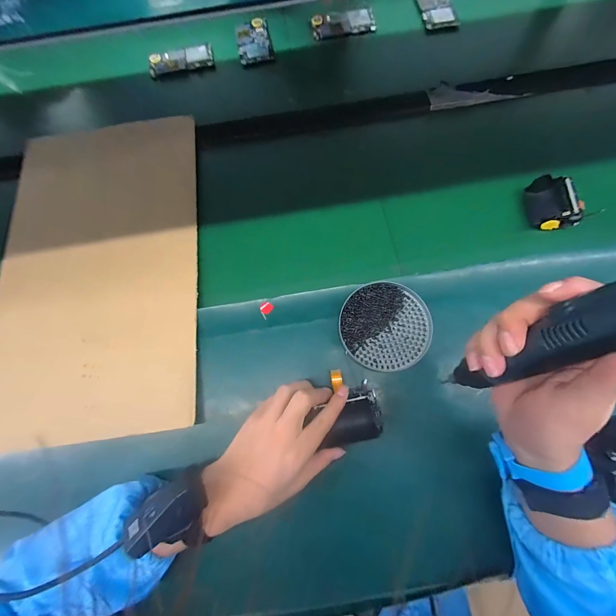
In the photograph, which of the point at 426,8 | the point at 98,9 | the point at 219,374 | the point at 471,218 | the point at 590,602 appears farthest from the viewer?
the point at 98,9

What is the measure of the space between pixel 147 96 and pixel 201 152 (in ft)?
1.296

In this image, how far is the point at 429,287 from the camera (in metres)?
0.370

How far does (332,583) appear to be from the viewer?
0.320m

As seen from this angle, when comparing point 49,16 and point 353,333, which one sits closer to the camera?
point 353,333

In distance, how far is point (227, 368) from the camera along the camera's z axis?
0.385 metres

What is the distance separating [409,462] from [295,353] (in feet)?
0.616

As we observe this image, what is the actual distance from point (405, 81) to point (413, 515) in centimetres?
79.3

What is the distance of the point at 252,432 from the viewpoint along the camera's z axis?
0.307m

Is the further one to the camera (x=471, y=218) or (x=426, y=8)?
(x=426, y=8)

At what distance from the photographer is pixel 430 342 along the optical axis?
36.1cm

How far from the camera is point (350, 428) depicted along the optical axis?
0.328 metres

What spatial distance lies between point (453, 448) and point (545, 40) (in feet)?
3.397

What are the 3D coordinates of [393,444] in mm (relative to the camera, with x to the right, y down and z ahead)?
(104, 165, 350)

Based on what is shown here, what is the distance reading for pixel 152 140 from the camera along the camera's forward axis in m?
0.476

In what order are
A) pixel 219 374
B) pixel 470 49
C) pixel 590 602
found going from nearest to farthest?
pixel 590 602, pixel 219 374, pixel 470 49

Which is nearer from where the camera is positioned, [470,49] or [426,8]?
[426,8]

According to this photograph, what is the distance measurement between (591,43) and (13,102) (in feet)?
4.917

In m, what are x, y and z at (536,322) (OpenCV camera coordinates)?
(0.158, 0.010, 0.200)

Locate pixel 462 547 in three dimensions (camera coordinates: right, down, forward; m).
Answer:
(0.164, 0.253, 0.306)

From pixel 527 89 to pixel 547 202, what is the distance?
243 mm

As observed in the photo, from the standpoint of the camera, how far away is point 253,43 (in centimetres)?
55.9

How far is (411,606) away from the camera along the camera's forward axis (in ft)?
1.157
